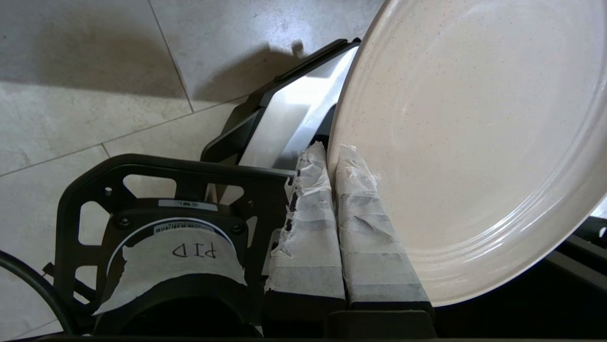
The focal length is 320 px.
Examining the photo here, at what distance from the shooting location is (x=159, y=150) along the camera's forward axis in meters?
0.661

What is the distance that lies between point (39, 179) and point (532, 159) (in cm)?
75.2

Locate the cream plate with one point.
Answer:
[477, 142]

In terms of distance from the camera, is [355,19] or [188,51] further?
[355,19]

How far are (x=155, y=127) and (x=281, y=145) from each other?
32.0cm

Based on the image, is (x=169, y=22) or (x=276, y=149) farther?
(x=169, y=22)

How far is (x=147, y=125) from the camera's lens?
63.3 cm

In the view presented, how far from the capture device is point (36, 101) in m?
0.546

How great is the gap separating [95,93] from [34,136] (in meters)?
0.131

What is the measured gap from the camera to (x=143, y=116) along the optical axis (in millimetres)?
624

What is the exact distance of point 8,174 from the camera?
1.857ft

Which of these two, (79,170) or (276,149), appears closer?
(276,149)

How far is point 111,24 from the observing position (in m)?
0.551

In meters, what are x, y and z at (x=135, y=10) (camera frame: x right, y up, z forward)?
(-0.300, 0.285, 0.558)

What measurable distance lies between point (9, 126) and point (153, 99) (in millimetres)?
239

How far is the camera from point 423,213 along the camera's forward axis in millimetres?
159

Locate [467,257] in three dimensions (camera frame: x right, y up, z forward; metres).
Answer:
(0.093, -0.049, 0.175)

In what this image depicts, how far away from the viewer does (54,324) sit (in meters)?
0.693
